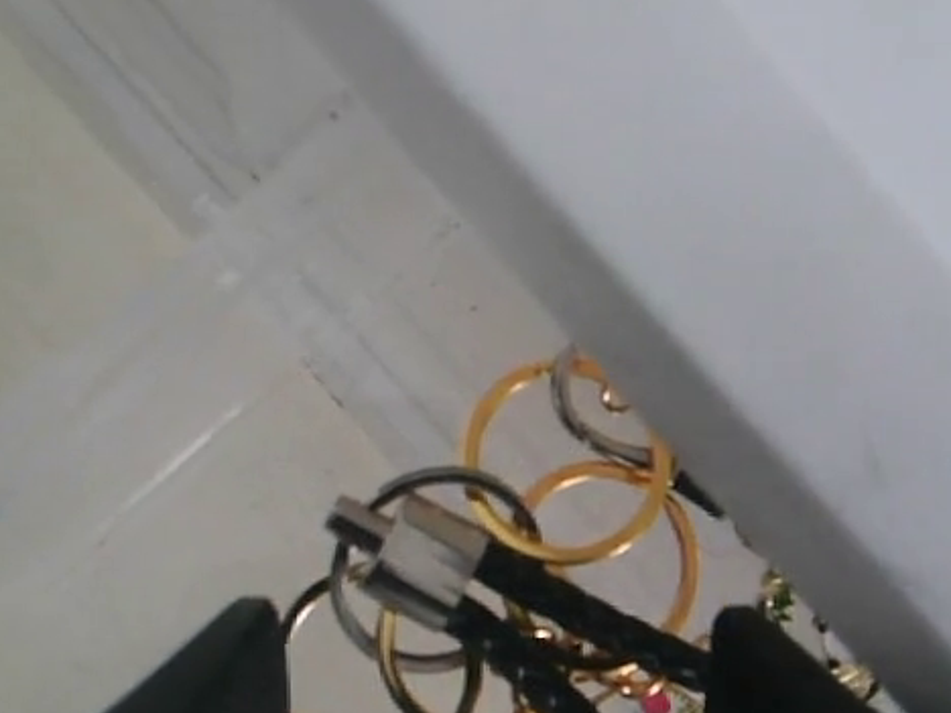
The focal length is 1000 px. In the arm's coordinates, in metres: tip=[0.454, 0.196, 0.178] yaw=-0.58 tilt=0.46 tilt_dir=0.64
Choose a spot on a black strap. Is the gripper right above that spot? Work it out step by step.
Black strap: at (563, 612)
Spot straight below the gripper: (489, 658)
Error right in the picture ~ 0.010 m
Error up in the picture ~ 0.005 m
Picture right, in the arm's axes = (cos(yaw), sin(yaw)) = (cos(-0.58), sin(-0.58)) = (0.836, -0.548)
Picture up, in the arm's axes = (-sin(yaw), cos(yaw)) = (0.548, 0.836)
Move = error right * picture right + error up * picture up = 0.010 * (0.836, -0.548) + 0.005 * (0.548, 0.836) = (0.011, -0.001) m
Goal = tip + move = (0.454, 0.196) + (0.011, -0.001) = (0.465, 0.195) m
Length of the move = sqrt(0.011**2 + (-0.001)**2) = 0.011 m
Lined up (within 0.02 m)? 0.011 < 0.02, so yes
